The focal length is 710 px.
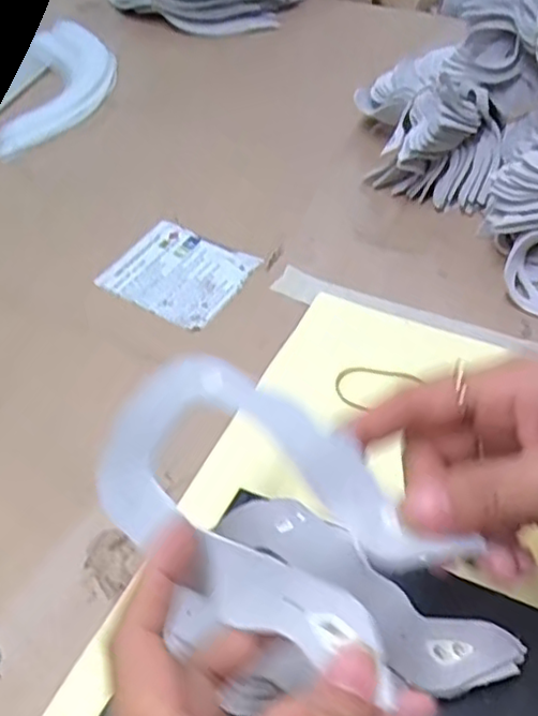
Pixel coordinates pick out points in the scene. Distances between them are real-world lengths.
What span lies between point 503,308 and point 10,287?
1.053ft

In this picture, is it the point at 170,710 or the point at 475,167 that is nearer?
the point at 170,710

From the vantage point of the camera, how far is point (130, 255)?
19.39 inches

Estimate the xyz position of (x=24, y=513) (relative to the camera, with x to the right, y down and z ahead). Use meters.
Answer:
(-0.128, 0.082, 0.372)

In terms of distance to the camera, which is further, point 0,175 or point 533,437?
point 0,175

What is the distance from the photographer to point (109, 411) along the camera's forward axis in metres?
0.414

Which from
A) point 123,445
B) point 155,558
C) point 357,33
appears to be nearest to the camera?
point 155,558

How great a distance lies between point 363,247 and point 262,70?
25.1 centimetres

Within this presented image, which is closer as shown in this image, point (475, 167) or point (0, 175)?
point (475, 167)

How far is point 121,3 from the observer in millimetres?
724

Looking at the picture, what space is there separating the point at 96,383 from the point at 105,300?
6.5cm

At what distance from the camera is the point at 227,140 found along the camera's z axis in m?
0.587

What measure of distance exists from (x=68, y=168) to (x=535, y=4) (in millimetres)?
353

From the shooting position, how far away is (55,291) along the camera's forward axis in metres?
0.477

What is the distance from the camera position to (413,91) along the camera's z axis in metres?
0.510

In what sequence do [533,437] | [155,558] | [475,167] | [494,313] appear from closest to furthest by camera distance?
1. [155,558]
2. [533,437]
3. [494,313]
4. [475,167]

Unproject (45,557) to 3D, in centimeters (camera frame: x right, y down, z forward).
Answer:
(-11.1, 10.0, 35.3)

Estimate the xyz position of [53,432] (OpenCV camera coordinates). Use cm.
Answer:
(-12.4, 4.3, 41.1)

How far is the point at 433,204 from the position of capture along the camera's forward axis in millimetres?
497

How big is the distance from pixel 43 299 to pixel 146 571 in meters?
0.314

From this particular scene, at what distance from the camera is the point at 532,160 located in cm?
42.0

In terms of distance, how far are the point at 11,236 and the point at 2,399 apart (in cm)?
13.9

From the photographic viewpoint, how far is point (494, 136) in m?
0.488
